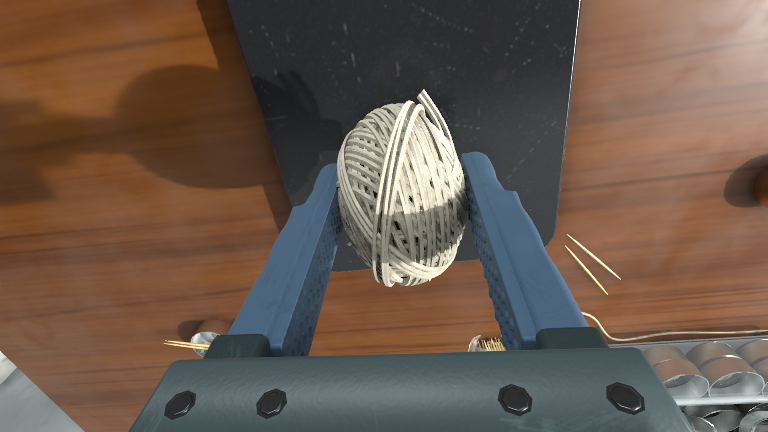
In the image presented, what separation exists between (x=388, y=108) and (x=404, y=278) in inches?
2.48

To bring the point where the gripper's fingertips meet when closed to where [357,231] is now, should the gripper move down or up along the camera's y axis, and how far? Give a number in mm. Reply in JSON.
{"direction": "down", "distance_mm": 24}

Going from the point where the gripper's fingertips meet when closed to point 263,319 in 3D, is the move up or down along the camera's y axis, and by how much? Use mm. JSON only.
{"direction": "down", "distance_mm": 43}

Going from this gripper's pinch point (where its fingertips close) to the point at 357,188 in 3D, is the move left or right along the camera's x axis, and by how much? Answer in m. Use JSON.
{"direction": "left", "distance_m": 0.018}

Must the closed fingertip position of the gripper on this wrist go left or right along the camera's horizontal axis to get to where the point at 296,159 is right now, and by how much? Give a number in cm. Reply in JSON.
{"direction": "left", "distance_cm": 6.2}

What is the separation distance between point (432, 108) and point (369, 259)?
0.07m

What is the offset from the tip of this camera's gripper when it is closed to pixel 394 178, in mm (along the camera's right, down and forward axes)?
(-6, 7, -53)

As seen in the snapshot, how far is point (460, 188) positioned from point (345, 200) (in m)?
0.04

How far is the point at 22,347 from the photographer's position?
0.36m

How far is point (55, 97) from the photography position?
8.93 inches

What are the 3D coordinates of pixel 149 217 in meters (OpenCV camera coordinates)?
(-0.173, 0.001, 0.271)

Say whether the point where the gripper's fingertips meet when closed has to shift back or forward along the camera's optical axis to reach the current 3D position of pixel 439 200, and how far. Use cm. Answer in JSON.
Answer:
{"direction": "back", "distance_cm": 4.8}

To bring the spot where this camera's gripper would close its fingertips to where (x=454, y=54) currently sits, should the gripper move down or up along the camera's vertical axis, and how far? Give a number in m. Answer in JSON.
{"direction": "up", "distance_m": 0.064}

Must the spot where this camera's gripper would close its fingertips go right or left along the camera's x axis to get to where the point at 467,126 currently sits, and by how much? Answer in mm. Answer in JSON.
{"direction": "right", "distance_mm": 38}

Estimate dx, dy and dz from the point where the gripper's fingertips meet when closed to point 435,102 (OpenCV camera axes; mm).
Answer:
(19, -43, 33)

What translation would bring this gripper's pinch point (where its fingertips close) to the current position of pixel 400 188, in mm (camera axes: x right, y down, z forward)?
(-4, 10, -52)

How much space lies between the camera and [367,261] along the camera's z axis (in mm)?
137

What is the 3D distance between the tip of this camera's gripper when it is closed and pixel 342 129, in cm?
6.3

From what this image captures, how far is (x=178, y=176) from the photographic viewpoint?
0.25 metres

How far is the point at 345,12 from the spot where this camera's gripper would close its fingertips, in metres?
0.09
